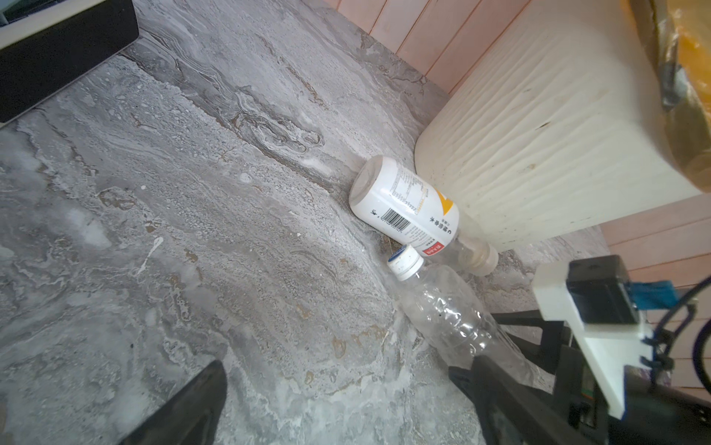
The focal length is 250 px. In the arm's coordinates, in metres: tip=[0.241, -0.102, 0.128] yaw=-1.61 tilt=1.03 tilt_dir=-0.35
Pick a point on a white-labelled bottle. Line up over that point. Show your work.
White-labelled bottle: pixel (404, 204)
Going straight down, the gripper lands at: (273, 373)
Offset right in the image ≈ 0.089 m
Offset up in the image ≈ 0.130 m
Image right, in the arm's axes = (cos(yaw), sin(yaw)) = (cos(-1.61), sin(-1.61)) = (-0.039, -0.999)
Image up, in the arm's axes = (-sin(yaw), cos(yaw)) = (0.999, -0.039)
Move = offset right · image right + offset up · image up = 0.089 · (-0.039, -0.999) + 0.130 · (0.999, -0.039) = (0.126, -0.094) m
New position = tip + move = (0.241, -0.102) + (0.126, -0.094) = (0.367, -0.196) m
Length of the move = √(0.126² + (-0.094)²) = 0.157 m
Lined up already (within 0.02 m)? 0.157 ≥ 0.02, so no
